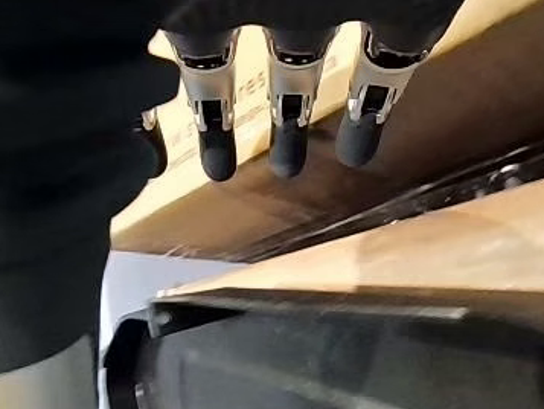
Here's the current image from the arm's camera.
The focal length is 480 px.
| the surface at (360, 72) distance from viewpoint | 128 mm |
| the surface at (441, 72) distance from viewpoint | 155 mm |
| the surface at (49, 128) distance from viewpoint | 51 mm |
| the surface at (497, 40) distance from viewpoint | 142 mm |
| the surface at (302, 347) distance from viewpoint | 225 mm |
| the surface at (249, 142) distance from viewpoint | 195 mm |
